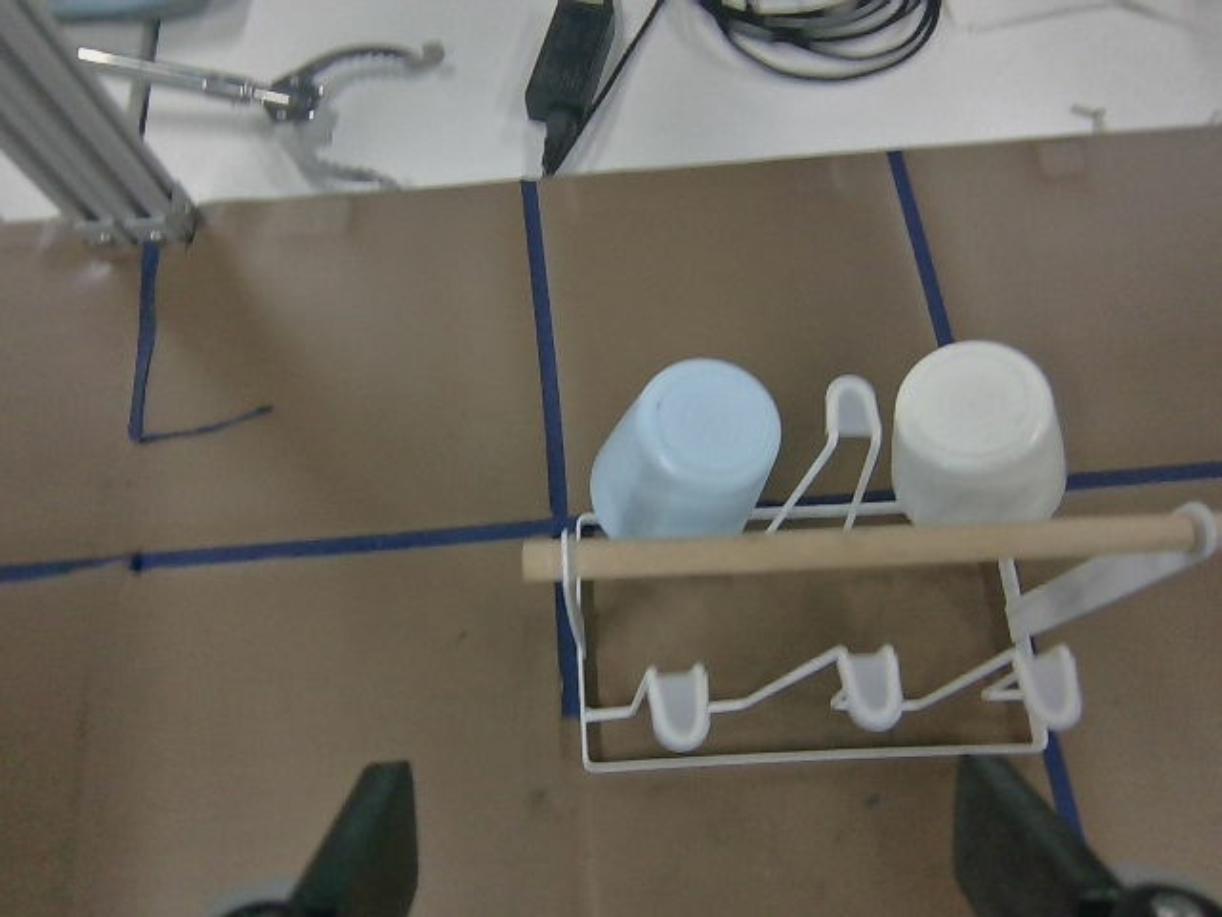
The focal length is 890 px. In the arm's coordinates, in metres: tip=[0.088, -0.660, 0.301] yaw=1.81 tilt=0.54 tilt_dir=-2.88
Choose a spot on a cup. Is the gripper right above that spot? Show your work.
Cup: pixel (684, 459)
Where the gripper would land: (655, 834)
Error right in the image ≈ 0.013 m
Error up in the image ≈ 0.124 m
Image right, in the arm's axes = (cos(yaw), sin(yaw)) = (cos(1.81), sin(1.81)) = (-0.237, 0.972)
Image up, in the arm's axes = (-sin(yaw), cos(yaw)) = (-0.972, -0.237)
Move = error right * image right + error up * image up = 0.013 * (-0.237, 0.972) + 0.124 * (-0.972, -0.237) = (-0.124, -0.017) m
Target = tip + move = (0.088, -0.660) + (-0.124, -0.017) = (-0.036, -0.677) m
Distance to move = sqrt((-0.124)^2 + (-0.017)^2) = 0.125 m
Lined up (within 0.02 m)? 0.125 >= 0.02, so no
